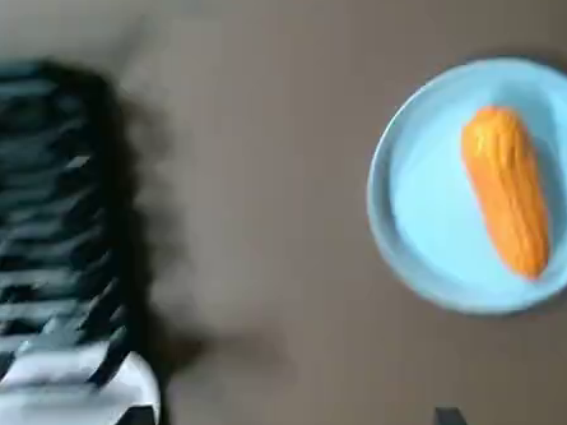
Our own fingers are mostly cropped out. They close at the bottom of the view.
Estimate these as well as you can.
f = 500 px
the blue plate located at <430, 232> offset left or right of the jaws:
0.090 meters right
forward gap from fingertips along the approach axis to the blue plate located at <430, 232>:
0.240 meters
